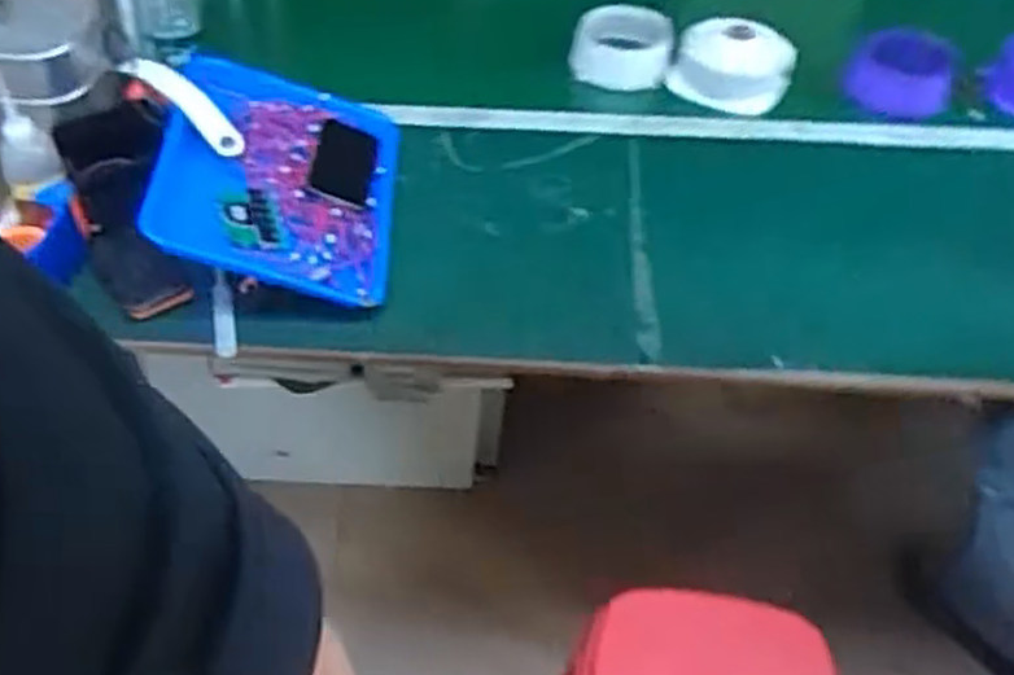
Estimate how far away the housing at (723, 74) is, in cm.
125.4
